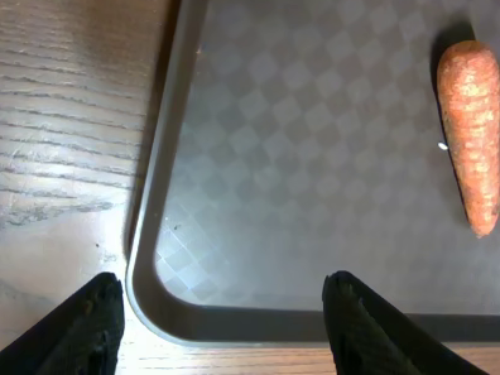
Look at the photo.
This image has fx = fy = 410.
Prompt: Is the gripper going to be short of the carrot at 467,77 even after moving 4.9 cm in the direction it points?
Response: Yep.

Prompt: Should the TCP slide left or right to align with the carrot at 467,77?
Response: right

